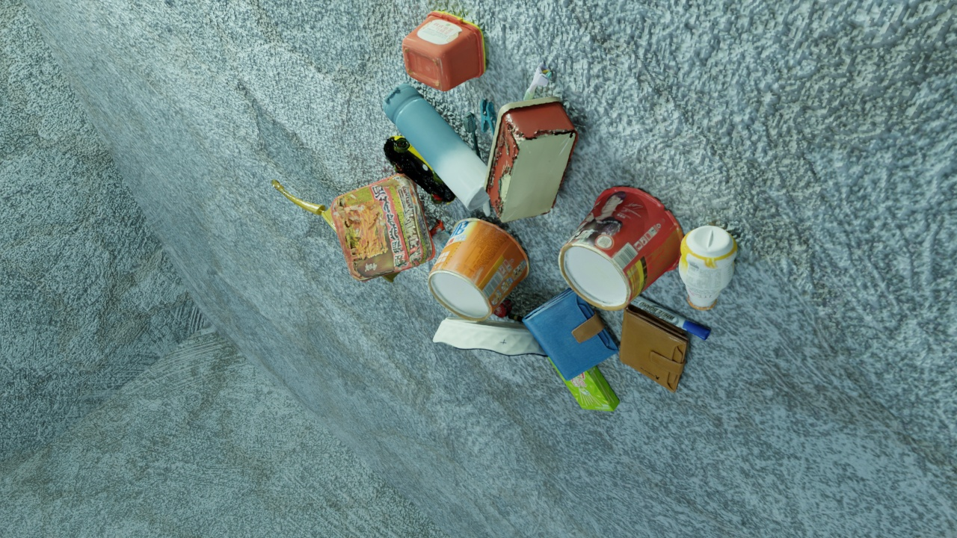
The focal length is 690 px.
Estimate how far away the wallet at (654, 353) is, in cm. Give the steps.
Endpoints: (621, 331), (685, 362)
Real span ≈ 10.6 cm
Span in pixels = √((685 − 621)² + (362 − 331)²) = 71 px
Depth = focal length × real span / span in pixels = 690 × 10.6 / 71 = 103.0 cm
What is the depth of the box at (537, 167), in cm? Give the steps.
Endpoints: (544, 97), (517, 220)
Real span ≈ 16.2 cm
Span in pixels = √((544 − 517)² + (220 − 97)²) = 126 px
Depth = focal length × real span / span in pixels = 690 × 16.2 / 126 = 88.7 cm
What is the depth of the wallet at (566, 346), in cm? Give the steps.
Endpoints: (549, 300), (596, 365)
Real span ≈ 13.0 cm
Span in pixels = √((596 − 549)² + (365 − 300)²) = 80 px
Depth = focal length × real span / span in pixels = 690 × 13.0 / 80 = 112.1 cm
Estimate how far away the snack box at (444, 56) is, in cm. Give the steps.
Endpoints: (402, 50), (485, 50)
Real span ≈ 10.6 cm
Span in pixels = 485 − 402 = 83 px
Depth = focal length × real span / span in pixels = 690 × 10.6 / 83 = 88.1 cm
